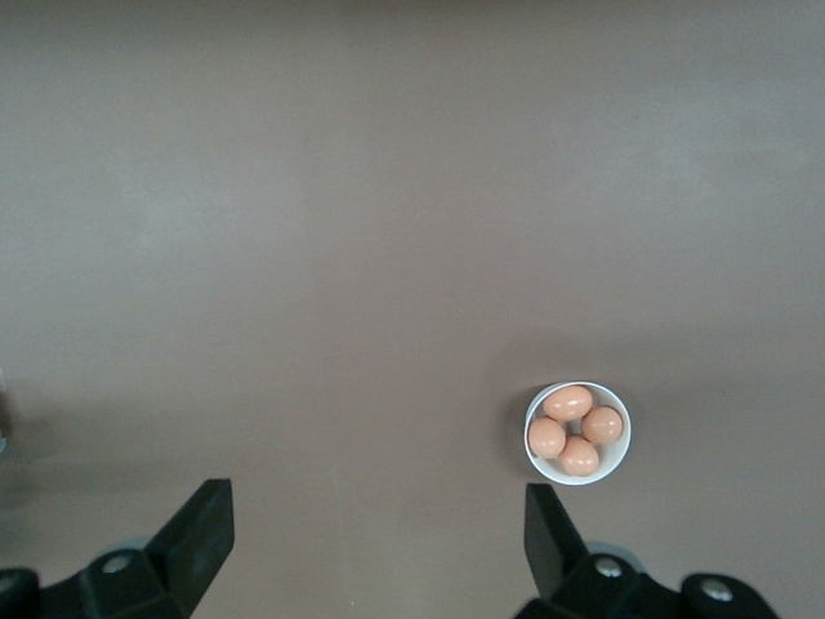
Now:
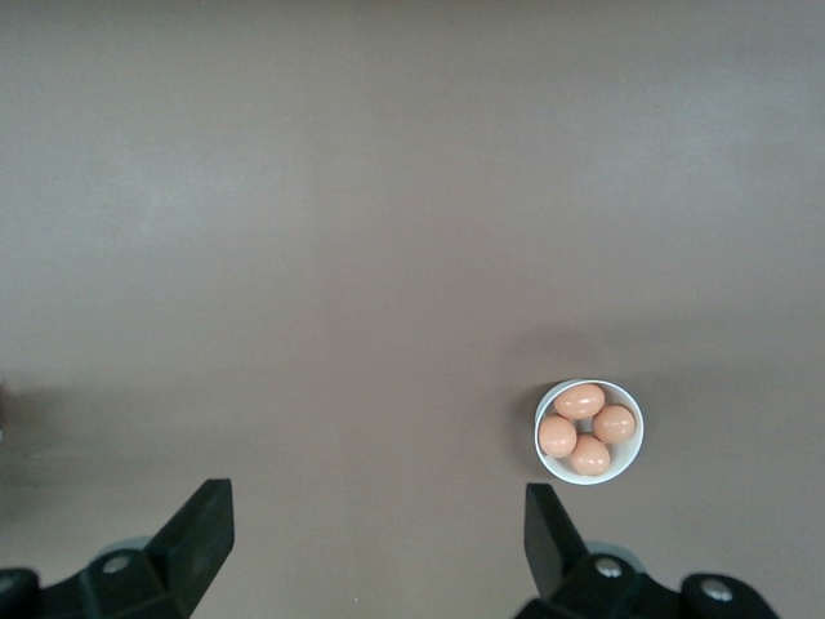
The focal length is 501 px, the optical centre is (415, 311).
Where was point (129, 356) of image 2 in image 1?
[129, 363]
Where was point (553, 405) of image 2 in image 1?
[542, 407]
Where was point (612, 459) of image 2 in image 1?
[601, 460]
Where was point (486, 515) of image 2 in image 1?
[479, 517]
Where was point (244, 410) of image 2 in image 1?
[241, 415]
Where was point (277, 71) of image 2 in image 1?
[272, 88]
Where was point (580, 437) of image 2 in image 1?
[570, 439]
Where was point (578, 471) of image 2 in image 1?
[567, 471]
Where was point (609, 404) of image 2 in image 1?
[596, 405]
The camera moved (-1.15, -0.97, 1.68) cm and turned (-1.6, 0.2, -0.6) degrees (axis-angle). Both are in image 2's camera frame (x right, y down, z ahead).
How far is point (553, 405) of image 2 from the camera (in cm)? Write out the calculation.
Same point in image 1: (542, 407)
Lens distortion: small
Corrected for the turn = (542, 407) rotated by (1.6, -0.2, 0.6) degrees = (539, 394)
Shift in x = 539 - 553 = -14 px
Pixels from centre = 539 - 415 = 124 px
Depth = (focal length × move right - pixels from centre × move ahead) / shift = (501 × (-1.15) - 124 × 1.68) / (-14) = (-576.15 - 208.32) / (-14) = -784.47 / (-14) = 56.0 cm
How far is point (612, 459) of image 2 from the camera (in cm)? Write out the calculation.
Same point in image 1: (601, 460)
Lens distortion: small
Corrected for the turn = (601, 460) rotated by (1.6, -0.2, 0.6) degrees = (596, 447)
Shift in x = 596 - 612 = -16 px
Pixels from centre = 596 - 415 = 181 px
Depth = (focal length × move right - pixels from centre × move ahead) / shift = (501 × (-1.15) - 181 × 1.68) / (-16) = (-576.15 - 304.08) / (-16) = -880.23 / (-16) = 55.0 cm
